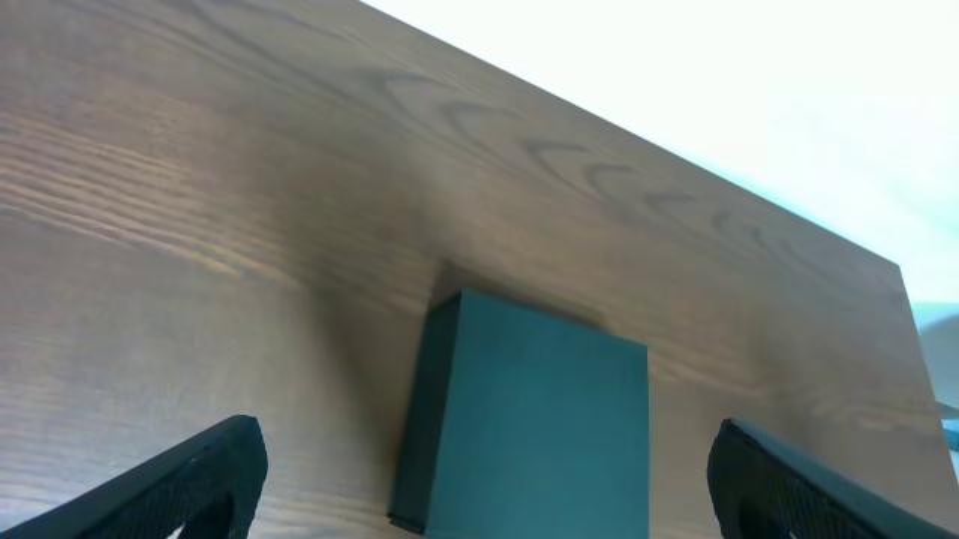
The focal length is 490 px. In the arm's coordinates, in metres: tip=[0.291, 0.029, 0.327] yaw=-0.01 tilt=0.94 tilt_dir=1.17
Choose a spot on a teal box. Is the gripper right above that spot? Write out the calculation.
Teal box: at (525, 454)
Where the gripper would land: (278, 459)
Gap right in the image ≈ 0.170 m
Gap up in the image ≈ 0.007 m
Image right, in the arm's axes = (cos(yaw), sin(yaw)) = (cos(-0.01), sin(-0.01)) = (1.000, -0.010)
Image up, in the arm's axes = (-sin(yaw), cos(yaw)) = (0.010, 1.000)
Move = gap right × image right + gap up × image up = 0.170 × (1.000, -0.010) + 0.007 × (0.010, 1.000) = (0.170, 0.005) m
Target = tip + move = (0.291, 0.029) + (0.170, 0.005) = (0.461, 0.034) m
Length of the move = √(0.170² + 0.005²) = 0.170 m
Lined up (within 0.02 m)? 0.170 ≥ 0.02, so no
